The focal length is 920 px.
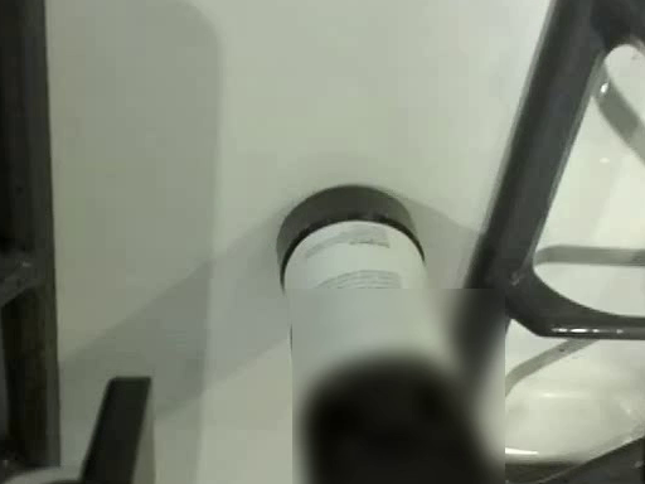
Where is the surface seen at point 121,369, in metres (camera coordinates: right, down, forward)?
(-0.072, 0.046, 0.323)

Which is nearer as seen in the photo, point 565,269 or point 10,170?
point 10,170

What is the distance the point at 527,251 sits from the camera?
11.70 inches

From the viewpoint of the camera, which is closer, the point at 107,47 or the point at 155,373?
the point at 107,47

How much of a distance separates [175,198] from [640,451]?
0.202m

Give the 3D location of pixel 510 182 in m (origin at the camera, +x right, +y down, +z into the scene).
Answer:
(0.056, -0.018, 0.288)

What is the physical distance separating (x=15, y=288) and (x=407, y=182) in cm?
12.6

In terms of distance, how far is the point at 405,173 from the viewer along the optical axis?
0.291 metres

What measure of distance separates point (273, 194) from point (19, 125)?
0.080m

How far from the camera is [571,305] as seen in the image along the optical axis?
0.292 meters

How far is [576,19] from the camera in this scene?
257 mm

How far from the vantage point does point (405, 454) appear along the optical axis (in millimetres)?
210

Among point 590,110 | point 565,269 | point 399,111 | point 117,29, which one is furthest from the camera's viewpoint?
point 565,269

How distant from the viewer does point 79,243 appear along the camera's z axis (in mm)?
290

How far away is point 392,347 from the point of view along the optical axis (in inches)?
8.73

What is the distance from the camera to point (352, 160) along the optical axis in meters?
0.286

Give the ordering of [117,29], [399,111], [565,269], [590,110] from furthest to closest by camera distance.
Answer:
[565,269], [590,110], [399,111], [117,29]

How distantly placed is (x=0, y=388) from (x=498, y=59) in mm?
206

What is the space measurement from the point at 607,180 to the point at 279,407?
0.140 metres

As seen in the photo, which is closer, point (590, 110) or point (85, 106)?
point (85, 106)

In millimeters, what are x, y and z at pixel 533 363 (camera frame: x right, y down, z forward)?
(79, 46, 358)

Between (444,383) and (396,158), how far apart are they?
3.58 inches

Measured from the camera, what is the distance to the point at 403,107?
0.915ft
